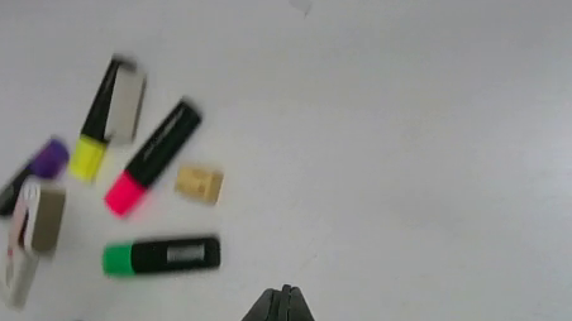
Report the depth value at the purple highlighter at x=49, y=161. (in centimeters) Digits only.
43.3
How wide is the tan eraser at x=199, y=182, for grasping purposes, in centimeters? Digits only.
2.3
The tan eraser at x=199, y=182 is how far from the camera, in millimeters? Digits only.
353
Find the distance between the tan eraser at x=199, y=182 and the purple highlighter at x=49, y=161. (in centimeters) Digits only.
16.9
